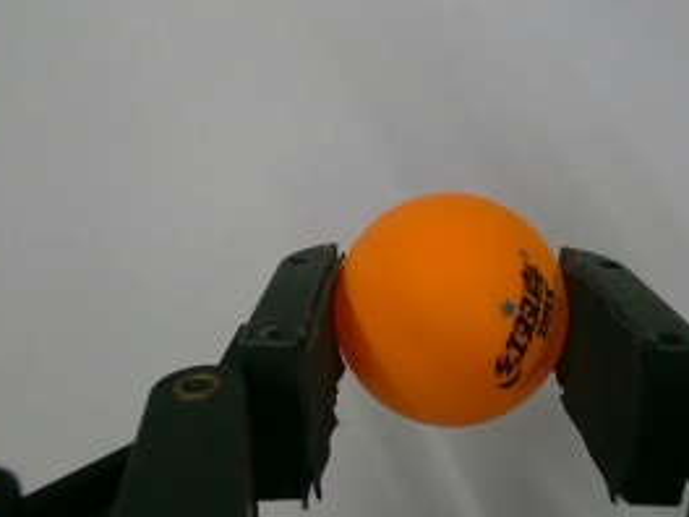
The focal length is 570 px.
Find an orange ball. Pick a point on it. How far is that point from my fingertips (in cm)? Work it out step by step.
Where the fingertips would meet: pixel (435, 280), depth ≈ 11.2 cm
Orange ball: pixel (450, 306), depth ≈ 8.0 cm
Ahead = object depth - fingertip depth = 8.0 - 11.2 = -3.2 cm
Right of the fingertips ≈ 0.0 cm
Down from the fingertips ≈ 0.2 cm
Total distance = √(ahead² + right² + down²) = √((-3.2)² + 0.0² + 0.2²) = 3.2 cm
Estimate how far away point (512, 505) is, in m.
0.15
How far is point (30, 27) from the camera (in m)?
0.21
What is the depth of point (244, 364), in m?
0.07
